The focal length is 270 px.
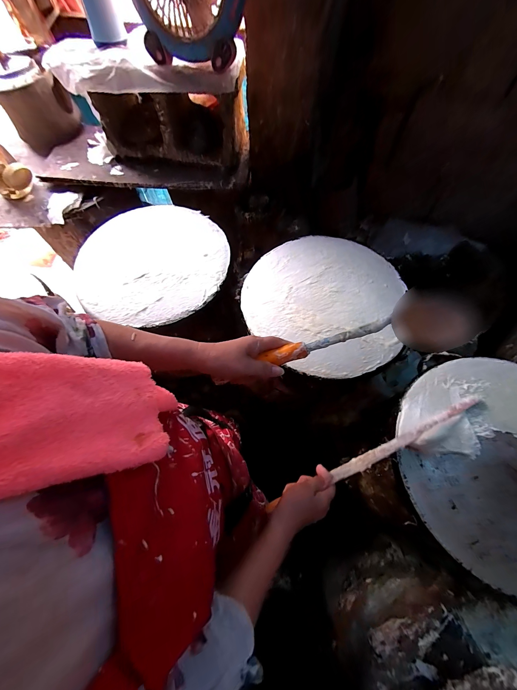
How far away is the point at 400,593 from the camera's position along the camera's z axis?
0.60 meters

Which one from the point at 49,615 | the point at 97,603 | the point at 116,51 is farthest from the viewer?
the point at 116,51

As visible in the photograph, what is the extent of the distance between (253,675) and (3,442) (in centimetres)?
37.2

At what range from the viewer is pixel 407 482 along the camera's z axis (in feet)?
1.52

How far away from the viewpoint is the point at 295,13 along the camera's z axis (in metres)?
0.59

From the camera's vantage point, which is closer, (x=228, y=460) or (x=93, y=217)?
(x=228, y=460)

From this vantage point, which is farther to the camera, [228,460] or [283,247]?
[283,247]

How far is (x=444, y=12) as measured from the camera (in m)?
0.66

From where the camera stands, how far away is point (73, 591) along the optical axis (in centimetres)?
15.1

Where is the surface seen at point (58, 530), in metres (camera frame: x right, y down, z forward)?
(-0.117, 0.109, 0.159)

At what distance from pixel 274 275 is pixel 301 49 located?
533mm

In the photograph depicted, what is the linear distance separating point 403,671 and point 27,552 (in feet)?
2.05

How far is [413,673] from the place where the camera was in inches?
17.15

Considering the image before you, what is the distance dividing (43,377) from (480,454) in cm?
61.4

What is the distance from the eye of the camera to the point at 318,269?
2.127 ft

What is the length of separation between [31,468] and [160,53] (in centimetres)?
93.0

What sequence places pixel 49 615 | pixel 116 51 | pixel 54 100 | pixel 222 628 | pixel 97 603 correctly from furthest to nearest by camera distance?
pixel 54 100, pixel 116 51, pixel 222 628, pixel 97 603, pixel 49 615

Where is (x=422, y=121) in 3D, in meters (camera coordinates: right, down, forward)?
(0.479, -0.651, 0.794)

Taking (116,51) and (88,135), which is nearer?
(116,51)

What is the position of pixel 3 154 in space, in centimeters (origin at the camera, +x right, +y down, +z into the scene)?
(-71.1, -53.2, 75.8)

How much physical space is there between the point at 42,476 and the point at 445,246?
1.09m

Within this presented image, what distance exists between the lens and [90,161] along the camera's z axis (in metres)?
0.86

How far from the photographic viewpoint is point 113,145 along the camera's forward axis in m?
0.82
